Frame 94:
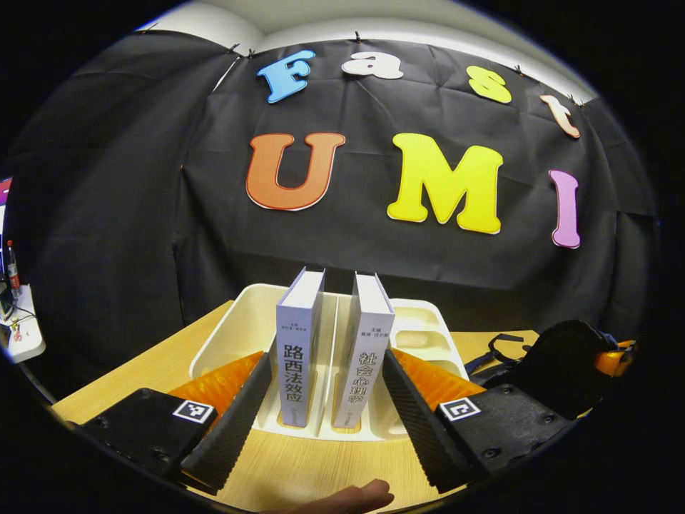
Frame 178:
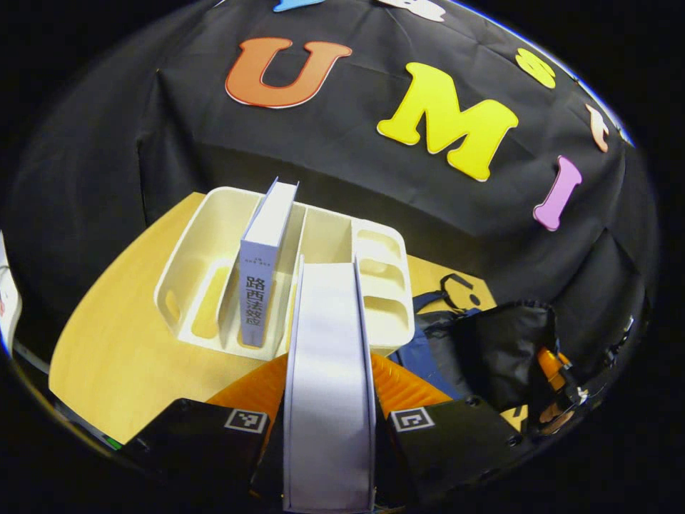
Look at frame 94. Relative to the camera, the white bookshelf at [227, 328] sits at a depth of 28 centimetres.
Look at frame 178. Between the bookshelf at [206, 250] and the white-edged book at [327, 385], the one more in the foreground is the white-edged book.
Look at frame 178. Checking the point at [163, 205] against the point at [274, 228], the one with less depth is the point at [274, 228].
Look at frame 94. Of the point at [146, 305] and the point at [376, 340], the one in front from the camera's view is the point at [376, 340].
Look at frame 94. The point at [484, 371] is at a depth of 34 centimetres.
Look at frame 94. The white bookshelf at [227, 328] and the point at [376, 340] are 22 centimetres apart.
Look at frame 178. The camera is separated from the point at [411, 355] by 39 centimetres.
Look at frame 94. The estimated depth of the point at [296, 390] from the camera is 21 centimetres.
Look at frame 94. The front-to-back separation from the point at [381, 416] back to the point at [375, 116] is 33 centimetres.
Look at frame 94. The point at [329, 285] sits 65 centimetres from the camera.
